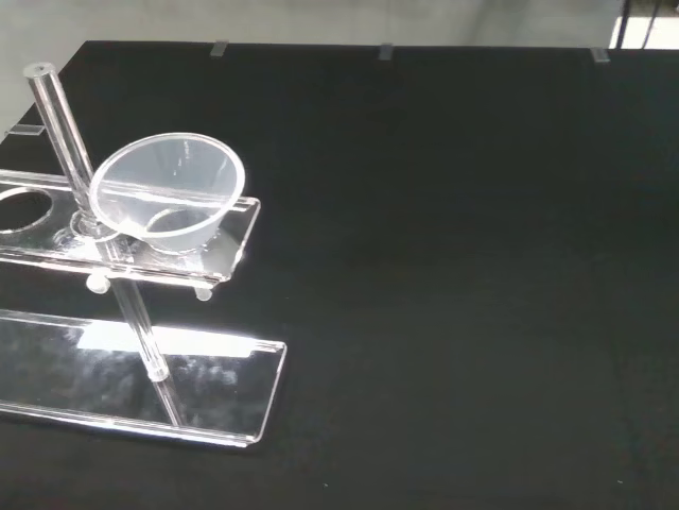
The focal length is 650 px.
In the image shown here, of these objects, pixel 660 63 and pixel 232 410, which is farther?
pixel 660 63

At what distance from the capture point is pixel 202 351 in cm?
56.1

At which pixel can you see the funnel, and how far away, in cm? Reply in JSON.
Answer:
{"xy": [169, 190], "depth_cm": 41.7}

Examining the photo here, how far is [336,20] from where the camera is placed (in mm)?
1076

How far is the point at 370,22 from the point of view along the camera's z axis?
1075 mm

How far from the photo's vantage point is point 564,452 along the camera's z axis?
48.9cm

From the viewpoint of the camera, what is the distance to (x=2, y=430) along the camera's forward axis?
0.515 meters

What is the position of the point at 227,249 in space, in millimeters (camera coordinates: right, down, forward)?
(-70, -4, 397)

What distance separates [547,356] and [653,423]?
0.092 m

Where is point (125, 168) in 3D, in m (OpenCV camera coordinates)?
(-0.134, -0.054, 0.403)

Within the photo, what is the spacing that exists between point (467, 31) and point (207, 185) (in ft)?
2.639

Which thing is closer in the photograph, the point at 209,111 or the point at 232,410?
the point at 232,410

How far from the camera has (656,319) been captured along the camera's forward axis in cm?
57.7

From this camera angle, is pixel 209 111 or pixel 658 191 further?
pixel 209 111

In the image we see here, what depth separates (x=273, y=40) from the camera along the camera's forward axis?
3.419ft

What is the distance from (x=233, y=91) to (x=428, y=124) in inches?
10.52

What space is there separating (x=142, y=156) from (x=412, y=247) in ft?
1.036

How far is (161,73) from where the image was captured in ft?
2.989
